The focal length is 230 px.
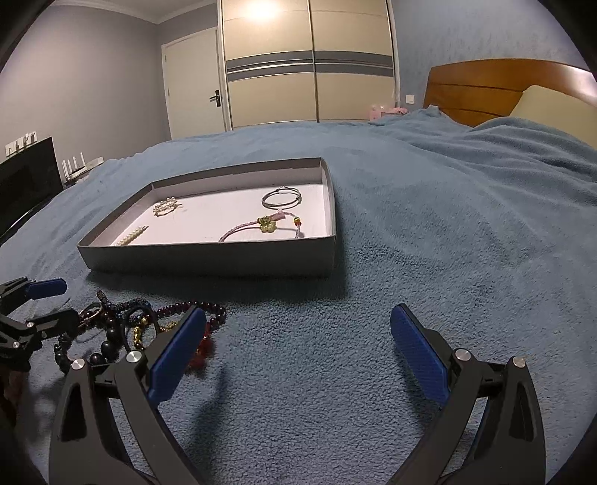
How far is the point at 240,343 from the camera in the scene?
134 millimetres

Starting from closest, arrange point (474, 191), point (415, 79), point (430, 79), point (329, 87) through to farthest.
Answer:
point (474, 191) < point (430, 79) < point (415, 79) < point (329, 87)

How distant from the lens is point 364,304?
5.84 inches

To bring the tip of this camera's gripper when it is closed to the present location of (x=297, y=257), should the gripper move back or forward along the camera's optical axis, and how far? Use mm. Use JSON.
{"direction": "forward", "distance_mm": 33}

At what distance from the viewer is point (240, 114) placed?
207.1 centimetres

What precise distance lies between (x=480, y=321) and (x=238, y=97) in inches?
99.09

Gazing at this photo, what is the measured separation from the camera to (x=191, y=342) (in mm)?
92

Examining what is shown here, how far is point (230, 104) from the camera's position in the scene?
199.9 centimetres

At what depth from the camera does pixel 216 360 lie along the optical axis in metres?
0.124

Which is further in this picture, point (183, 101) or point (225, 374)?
point (183, 101)

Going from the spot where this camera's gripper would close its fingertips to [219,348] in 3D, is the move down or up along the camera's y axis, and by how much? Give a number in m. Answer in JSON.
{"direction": "down", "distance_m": 0.030}

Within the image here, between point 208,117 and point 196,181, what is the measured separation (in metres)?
2.941

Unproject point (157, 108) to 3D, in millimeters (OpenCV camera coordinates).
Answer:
(-1823, -1815, 2275)

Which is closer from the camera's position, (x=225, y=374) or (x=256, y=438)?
(x=256, y=438)

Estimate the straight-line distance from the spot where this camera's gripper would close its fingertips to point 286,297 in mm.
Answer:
33

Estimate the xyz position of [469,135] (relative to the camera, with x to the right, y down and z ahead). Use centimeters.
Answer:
(53.1, -33.0, 48.5)

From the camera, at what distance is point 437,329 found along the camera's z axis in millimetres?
121

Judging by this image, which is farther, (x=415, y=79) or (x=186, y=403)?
(x=415, y=79)

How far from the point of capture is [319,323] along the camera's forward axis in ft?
0.464

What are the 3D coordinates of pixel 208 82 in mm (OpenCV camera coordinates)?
(-1116, -2123, 2306)

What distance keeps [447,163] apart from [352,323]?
1.571 feet

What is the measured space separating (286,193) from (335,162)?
15.5 cm

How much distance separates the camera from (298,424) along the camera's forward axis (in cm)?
8.9

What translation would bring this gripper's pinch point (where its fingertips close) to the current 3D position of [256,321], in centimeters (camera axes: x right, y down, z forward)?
(-2.6, 1.5, 1.8)

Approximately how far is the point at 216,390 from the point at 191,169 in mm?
514

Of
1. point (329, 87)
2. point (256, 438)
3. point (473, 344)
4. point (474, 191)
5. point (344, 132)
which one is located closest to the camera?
point (256, 438)

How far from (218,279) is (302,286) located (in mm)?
70
